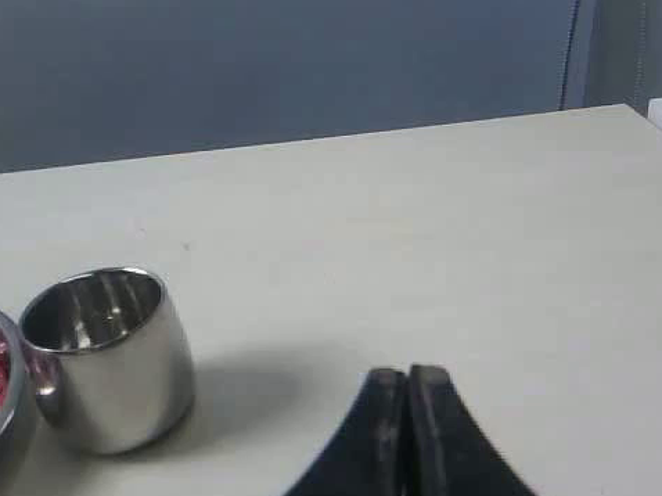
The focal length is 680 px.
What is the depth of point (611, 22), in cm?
100.5
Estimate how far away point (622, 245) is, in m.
0.502
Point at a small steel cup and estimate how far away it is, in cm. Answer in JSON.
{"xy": [105, 345], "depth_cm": 31.1}
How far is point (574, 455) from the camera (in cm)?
34.4
